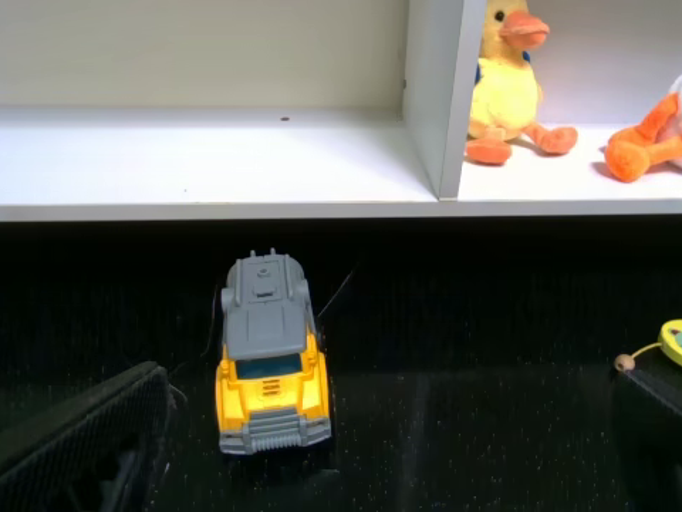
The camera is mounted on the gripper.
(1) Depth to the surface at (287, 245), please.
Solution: 17.2 inches
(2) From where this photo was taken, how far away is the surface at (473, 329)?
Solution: 13.6 inches
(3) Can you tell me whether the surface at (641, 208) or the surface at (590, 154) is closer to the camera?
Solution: the surface at (641, 208)
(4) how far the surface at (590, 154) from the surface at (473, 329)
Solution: 7.9 inches
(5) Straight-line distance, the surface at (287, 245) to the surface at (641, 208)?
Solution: 11.8 inches
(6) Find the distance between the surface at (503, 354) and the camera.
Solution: 12.8 inches
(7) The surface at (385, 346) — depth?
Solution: 13.0 inches
